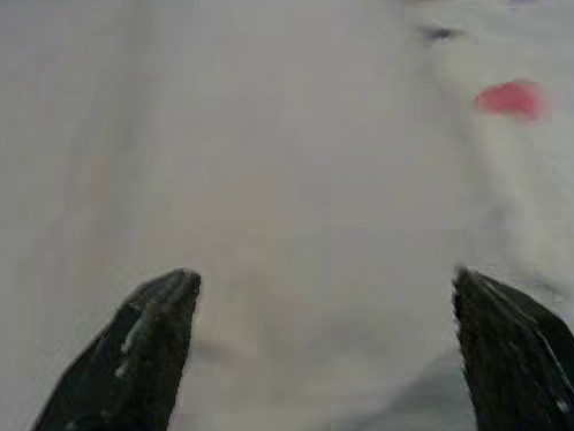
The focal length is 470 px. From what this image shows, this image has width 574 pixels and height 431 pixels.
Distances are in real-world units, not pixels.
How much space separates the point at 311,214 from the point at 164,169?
0.121 meters

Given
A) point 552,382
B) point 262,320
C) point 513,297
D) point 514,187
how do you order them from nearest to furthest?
point 552,382
point 513,297
point 262,320
point 514,187

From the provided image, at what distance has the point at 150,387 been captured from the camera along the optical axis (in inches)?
3.15

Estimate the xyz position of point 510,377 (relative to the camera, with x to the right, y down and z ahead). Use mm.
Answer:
(39, 28, 84)

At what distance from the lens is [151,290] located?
99 millimetres

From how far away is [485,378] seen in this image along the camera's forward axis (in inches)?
3.77

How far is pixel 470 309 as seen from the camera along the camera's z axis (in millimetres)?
105

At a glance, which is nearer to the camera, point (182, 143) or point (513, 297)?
point (513, 297)

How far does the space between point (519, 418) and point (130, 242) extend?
305 mm

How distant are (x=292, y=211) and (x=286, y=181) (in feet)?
0.081

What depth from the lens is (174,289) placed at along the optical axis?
99 mm

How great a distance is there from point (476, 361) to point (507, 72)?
56.8cm

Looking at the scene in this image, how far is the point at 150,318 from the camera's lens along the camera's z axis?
0.086m

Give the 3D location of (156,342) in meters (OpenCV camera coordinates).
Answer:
(-0.024, 0.023, 0.084)

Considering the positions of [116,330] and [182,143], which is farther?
[182,143]

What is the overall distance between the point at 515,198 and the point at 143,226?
331mm

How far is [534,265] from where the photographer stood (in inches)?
15.91

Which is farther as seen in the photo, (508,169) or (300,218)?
(508,169)

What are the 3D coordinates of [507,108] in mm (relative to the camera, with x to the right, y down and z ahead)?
(251, -122, 546)

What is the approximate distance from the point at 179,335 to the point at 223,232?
23.5 centimetres

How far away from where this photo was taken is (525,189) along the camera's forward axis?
1.500 ft

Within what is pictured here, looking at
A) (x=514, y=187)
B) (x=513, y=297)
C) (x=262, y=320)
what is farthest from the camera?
(x=514, y=187)

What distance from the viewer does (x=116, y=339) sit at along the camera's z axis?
0.080 metres
